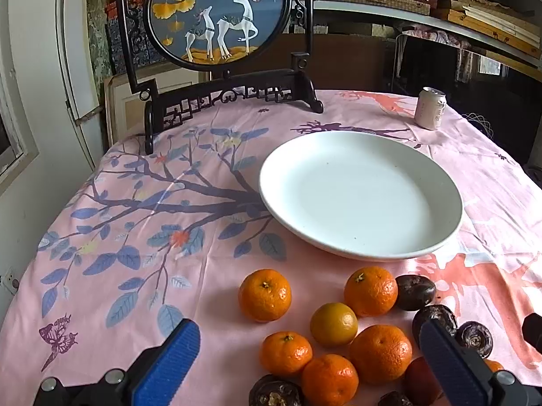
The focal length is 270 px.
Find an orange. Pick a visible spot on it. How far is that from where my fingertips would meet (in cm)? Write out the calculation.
Where the fingertips would meet: at (308, 313), depth ~ 13.1 cm
Orange: at (370, 288), depth ~ 21.0 cm
Forward = object depth - fingertip depth = 21.0 - 13.1 = 7.9 cm
Right of the fingertips ~ 5.0 cm
Down from the fingertips ~ 0.2 cm
Total distance = sqrt(forward**2 + right**2 + down**2) = sqrt(7.9**2 + 5.0**2 + 0.2**2) = 9.4 cm
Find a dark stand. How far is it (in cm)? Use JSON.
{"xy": [167, 109], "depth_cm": 46.7}
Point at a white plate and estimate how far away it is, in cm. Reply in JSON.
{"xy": [358, 195], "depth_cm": 33.8}
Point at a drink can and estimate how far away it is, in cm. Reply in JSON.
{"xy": [431, 100], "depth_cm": 48.0}
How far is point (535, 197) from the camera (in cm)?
35.9
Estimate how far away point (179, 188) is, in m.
0.35
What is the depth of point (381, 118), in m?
0.54
